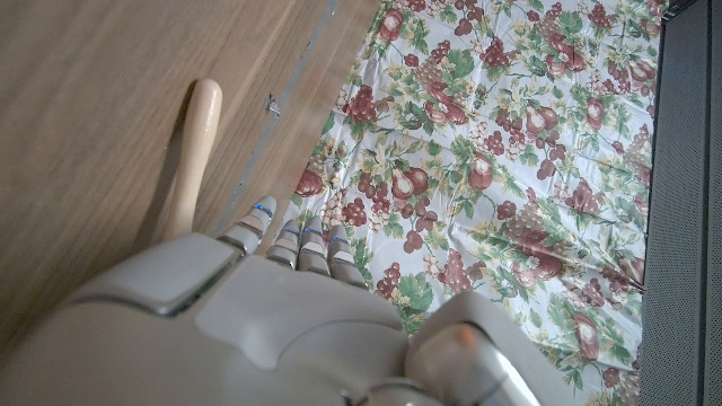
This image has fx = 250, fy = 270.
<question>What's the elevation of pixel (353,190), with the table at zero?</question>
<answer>Its height is 0.114 m.</answer>
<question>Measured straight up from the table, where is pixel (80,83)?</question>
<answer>Its height is 0.000 m.</answer>
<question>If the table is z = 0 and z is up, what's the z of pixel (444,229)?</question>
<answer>It's 0.345 m up.</answer>
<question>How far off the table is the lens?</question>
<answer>The camera is at 0.111 m.</answer>
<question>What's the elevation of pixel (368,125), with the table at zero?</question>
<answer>Its height is 0.087 m.</answer>
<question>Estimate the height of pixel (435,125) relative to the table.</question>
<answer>It's 0.234 m up.</answer>
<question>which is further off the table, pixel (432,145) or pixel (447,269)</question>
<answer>Pixel (447,269) is higher.</answer>
